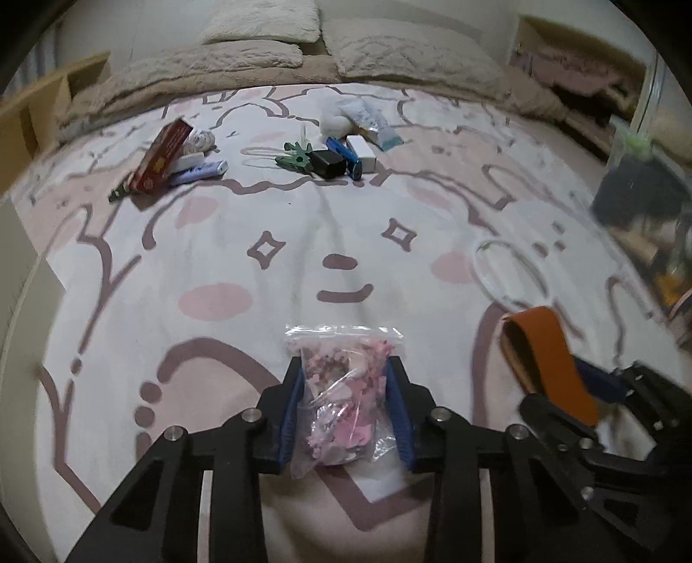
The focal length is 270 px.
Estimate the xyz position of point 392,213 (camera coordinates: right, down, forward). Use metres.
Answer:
(0.040, -0.069, 0.209)

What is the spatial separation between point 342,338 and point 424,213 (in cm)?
14.5

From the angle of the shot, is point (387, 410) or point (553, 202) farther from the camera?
point (553, 202)

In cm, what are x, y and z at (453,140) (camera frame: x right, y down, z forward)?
(18.1, -25.9, 35.8)

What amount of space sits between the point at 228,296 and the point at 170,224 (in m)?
0.111

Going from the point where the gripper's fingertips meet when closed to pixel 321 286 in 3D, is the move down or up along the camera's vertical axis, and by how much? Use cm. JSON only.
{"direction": "up", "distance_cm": 4.2}

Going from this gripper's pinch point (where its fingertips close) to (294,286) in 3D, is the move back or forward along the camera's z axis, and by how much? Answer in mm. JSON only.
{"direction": "forward", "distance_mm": 26}

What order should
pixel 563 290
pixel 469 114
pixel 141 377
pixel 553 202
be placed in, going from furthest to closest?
pixel 469 114
pixel 553 202
pixel 563 290
pixel 141 377

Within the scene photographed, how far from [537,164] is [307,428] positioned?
22.45 inches

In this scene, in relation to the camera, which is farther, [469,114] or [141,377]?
[469,114]

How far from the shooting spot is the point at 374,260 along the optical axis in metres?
0.175

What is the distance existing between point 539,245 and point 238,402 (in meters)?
0.289

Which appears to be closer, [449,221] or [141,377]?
[141,377]

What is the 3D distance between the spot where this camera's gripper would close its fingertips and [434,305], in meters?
0.068

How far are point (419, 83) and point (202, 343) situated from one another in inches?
34.80

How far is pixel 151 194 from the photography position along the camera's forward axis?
206 mm

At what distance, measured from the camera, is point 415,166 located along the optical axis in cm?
27.8

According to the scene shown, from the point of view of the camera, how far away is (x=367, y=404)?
4.45 inches

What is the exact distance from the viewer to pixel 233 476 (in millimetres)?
52

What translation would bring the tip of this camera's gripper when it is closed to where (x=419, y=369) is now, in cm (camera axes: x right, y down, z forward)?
(4.0, 0.2, 0.1)

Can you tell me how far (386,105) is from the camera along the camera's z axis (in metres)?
0.437

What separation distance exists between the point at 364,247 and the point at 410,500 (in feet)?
0.508

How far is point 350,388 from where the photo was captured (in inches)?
4.35

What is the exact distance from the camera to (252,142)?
0.913 ft

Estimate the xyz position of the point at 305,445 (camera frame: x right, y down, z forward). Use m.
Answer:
(-0.016, 0.065, 0.103)

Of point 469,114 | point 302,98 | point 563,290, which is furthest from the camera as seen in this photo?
point 469,114

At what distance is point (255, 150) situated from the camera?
0.265 meters
